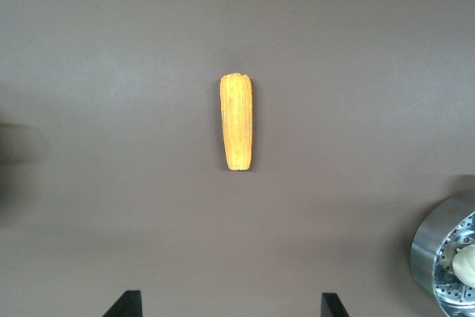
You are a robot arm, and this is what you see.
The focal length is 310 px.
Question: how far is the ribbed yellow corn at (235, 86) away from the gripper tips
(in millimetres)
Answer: About 382 millimeters

